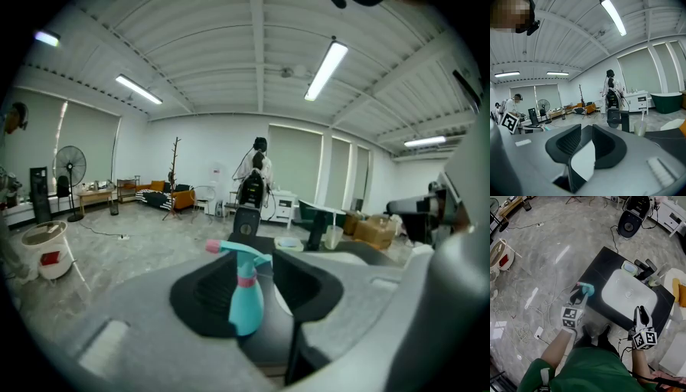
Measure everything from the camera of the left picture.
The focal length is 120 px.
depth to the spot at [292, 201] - 2.43 m
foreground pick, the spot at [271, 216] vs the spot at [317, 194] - The spot at [271, 216]
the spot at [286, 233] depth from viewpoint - 2.25 m
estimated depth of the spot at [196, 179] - 2.88 m
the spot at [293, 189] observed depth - 3.00 m
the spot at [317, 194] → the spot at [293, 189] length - 0.73 m
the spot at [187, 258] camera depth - 1.16 m
